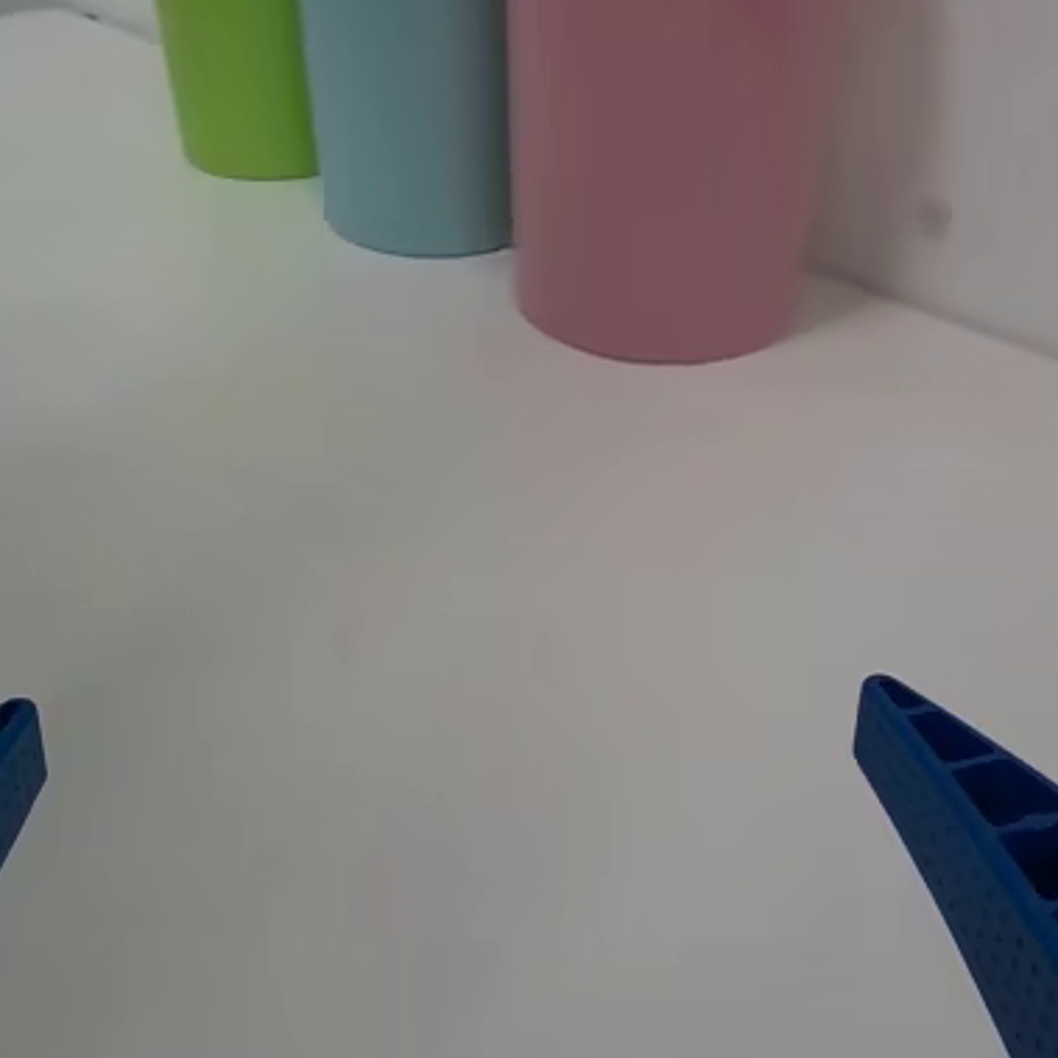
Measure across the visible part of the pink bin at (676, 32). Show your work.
Real span: about 14.3 cm
Edges: (512, 89), (833, 89)
Apparent span = 833 - 512 = 321 px
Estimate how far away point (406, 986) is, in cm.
28.7
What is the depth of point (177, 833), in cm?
32.7
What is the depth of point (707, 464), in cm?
46.9
